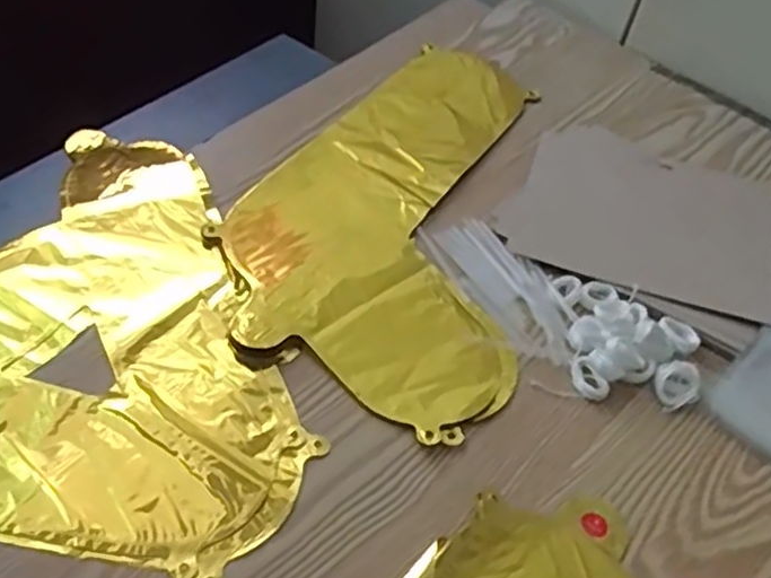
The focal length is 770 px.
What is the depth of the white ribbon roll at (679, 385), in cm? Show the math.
Edge pixels: (677, 359), (676, 410)
Real size ≈ 3.4 cm
Apparent size = √((677 − 676)² + (410 − 359)²) = 51 px
Depth = focal length × real size ÷ apparent size = 770 × 3.4 ÷ 51 = 51.3 cm
